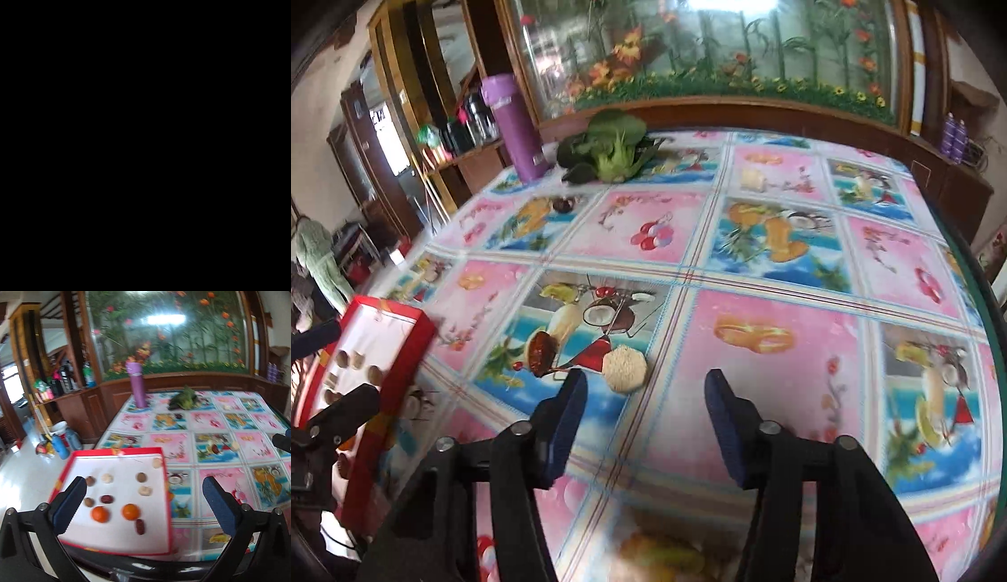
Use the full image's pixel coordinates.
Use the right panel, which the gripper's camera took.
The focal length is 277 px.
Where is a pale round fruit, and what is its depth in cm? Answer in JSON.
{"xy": [624, 369], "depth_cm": 15.5}
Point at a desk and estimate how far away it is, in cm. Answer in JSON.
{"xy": [783, 278], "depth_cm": 19.7}
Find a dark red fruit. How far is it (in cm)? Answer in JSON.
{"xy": [540, 354], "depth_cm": 17.6}
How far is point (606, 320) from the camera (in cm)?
20.0
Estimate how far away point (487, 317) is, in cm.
22.7
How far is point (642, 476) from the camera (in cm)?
12.6
